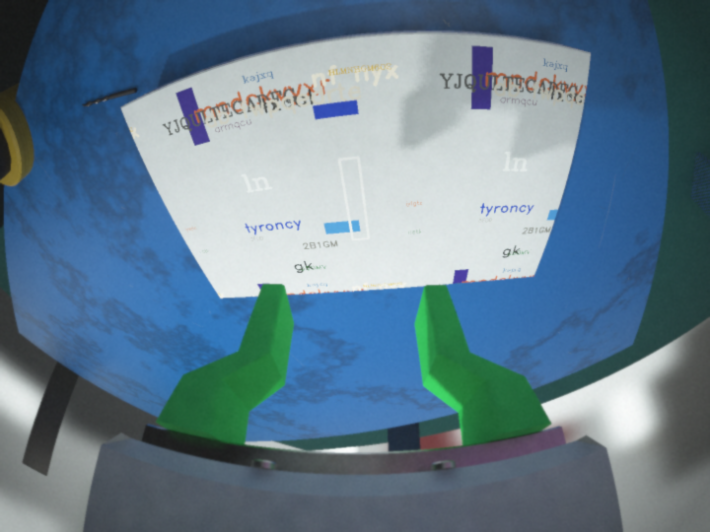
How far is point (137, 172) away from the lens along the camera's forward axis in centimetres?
17.4

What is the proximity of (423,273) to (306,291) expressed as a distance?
0.257ft

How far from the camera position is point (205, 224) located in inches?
6.38

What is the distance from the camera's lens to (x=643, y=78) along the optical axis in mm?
107

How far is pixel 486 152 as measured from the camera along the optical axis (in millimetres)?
128

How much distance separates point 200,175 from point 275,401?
442 millimetres

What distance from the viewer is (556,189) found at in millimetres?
139

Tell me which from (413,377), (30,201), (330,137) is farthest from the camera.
(413,377)

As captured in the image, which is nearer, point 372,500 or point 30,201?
point 372,500

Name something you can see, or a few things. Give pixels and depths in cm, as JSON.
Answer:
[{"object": "box", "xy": [367, 159], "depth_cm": 13.4}]

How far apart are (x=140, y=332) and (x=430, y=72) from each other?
434mm

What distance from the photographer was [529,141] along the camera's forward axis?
122 mm

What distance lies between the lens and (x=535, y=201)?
146 millimetres

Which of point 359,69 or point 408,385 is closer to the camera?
point 359,69

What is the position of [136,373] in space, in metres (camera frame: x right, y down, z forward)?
(-0.428, 0.212, 0.462)

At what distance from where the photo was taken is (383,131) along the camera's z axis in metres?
0.124

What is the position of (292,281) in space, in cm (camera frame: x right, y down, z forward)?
(-4.1, 1.0, 19.6)

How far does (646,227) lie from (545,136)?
0.200 metres
